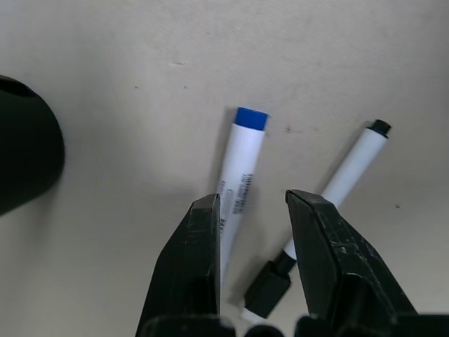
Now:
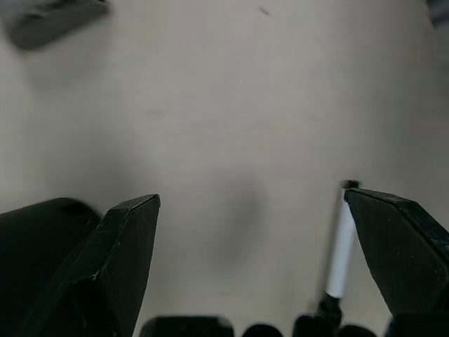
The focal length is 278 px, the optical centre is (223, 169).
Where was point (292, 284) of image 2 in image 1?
hidden
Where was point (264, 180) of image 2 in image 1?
[294, 110]
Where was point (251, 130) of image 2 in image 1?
[292, 37]
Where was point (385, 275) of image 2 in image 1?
on the gripper
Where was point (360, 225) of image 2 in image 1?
on the gripper
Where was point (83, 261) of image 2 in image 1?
on the gripper
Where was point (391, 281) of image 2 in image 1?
on the gripper
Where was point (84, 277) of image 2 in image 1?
on the gripper
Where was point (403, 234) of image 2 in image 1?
on the gripper
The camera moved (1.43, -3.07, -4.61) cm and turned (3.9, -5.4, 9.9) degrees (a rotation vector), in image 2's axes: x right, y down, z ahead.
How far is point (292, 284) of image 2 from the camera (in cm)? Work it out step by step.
In image 1: hidden, so can't triangulate
Estimated depth ≈ 17.8 cm
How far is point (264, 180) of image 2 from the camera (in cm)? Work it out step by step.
In image 1: (294, 110)
Lens distortion: small
Corrected for the turn = (294, 110) rotated by (-3.9, 5.4, -9.9) degrees = (311, 114)
Disparity in y = 114 − 180 = -66 px
Pixels from centre = 114 − 169 = -55 px
Depth = (focal length × move down − pixels from centre × move ahead) / disparity = (278 × (-3.07) − (-55) × (-4.61)) / (-66) = (-853.46 − 253.55) / (-66) = -1107.01 / (-66) = 16.8 cm
